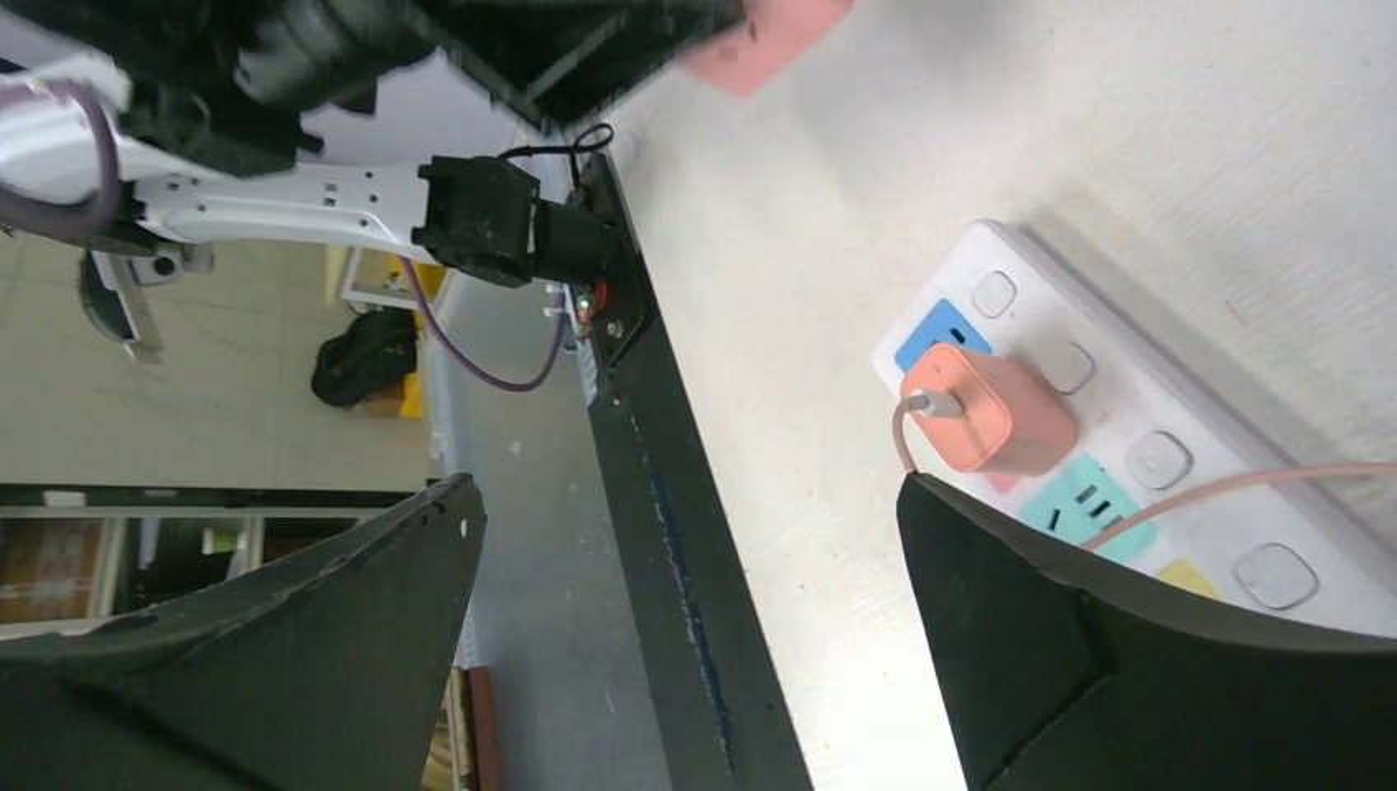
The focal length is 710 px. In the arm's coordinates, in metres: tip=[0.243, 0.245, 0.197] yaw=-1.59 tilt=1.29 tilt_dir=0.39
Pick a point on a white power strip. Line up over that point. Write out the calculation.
White power strip: at (1264, 547)
Going straight down, the gripper lands at: (1056, 494)
Gap right in the image ~ 0.054 m
Gap up in the image ~ -0.017 m
Image right, in the arm's axes = (cos(yaw), sin(yaw)) = (cos(-1.59), sin(-1.59)) = (-0.019, -1.000)
Image up, in the arm's axes = (-sin(yaw), cos(yaw)) = (1.000, -0.019)
Move = gap right * image right + gap up * image up = 0.054 * (-0.019, -1.000) + (-0.017) * (1.000, -0.019) = (-0.018, -0.054) m
New position = tip + move = (0.243, 0.245) + (-0.018, -0.054) = (0.225, 0.191) m
Distance to move = sqrt((-0.018)**2 + (-0.054)**2) = 0.057 m
Lined up already (within 0.02 m)? 0.057 >= 0.02, so no
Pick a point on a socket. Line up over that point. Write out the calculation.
Socket: at (1084, 501)
Going straight down, the gripper lands at: (1056, 494)
Gap right in the image ~ 0.009 m
Gap up in the image ~ -0.003 m
Image right, in the arm's axes = (cos(yaw), sin(yaw)) = (cos(-1.59), sin(-1.59)) = (-0.019, -1.000)
Image up, in the arm's axes = (-sin(yaw), cos(yaw)) = (1.000, -0.019)
Move = gap right * image right + gap up * image up = 0.009 * (-0.019, -1.000) + (-0.003) * (1.000, -0.019) = (-0.003, -0.009) m
New position = tip + move = (0.243, 0.245) + (-0.003, -0.009) = (0.240, 0.236) m
Distance to move = sqrt((-0.003)**2 + (-0.009)**2) = 0.009 m
Lined up already (within 0.02 m)? 0.009 < 0.02, so yes
